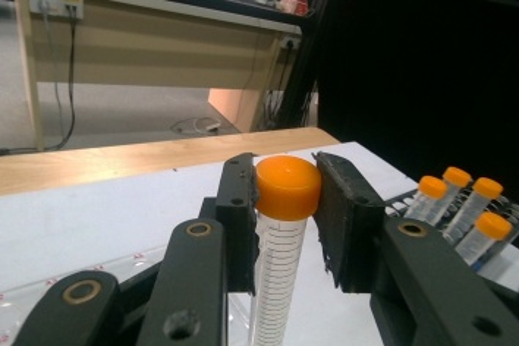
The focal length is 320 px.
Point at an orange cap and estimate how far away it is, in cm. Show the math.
Pixel: (288, 175)
Opposite edges: (258, 188), (320, 188)
Apparent size = 320 − 258 = 62 px
Real size ≈ 1.9 cm
Distance from the camera = focal length × real size / apparent size = 320 × 1.9 / 62 = 9.8 cm
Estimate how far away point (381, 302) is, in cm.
7.2
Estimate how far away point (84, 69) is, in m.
1.34
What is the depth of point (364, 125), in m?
1.32
